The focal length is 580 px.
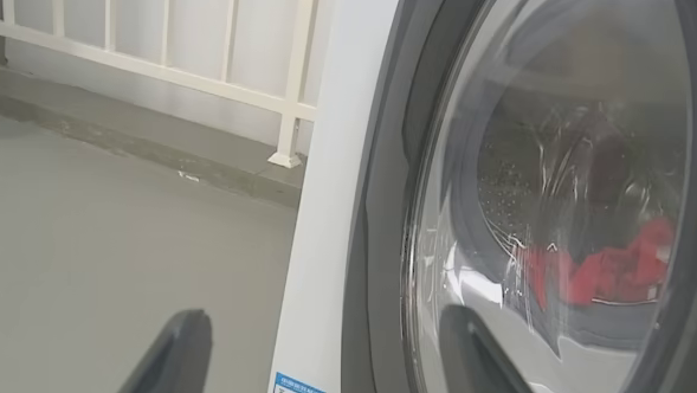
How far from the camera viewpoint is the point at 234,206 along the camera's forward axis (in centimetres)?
133.5

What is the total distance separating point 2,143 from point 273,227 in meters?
0.760

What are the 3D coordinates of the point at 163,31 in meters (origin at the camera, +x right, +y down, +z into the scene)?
(-0.424, -0.378, 1.328)

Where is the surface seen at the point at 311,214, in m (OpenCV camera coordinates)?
(-0.037, 0.019, 0.574)

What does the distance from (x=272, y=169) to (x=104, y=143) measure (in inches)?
18.25

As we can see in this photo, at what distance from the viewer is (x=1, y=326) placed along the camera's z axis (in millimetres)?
819

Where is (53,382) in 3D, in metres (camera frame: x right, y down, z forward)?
(-0.393, 0.249, 0.737)

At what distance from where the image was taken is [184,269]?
1.040 meters

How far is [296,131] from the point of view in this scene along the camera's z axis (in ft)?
4.326

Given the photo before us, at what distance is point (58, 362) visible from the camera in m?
0.771

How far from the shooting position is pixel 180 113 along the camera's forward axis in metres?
1.454

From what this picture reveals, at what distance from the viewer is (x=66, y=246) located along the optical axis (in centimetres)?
104.8

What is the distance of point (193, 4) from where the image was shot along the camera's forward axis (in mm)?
1282

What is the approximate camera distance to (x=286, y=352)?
2.088 ft
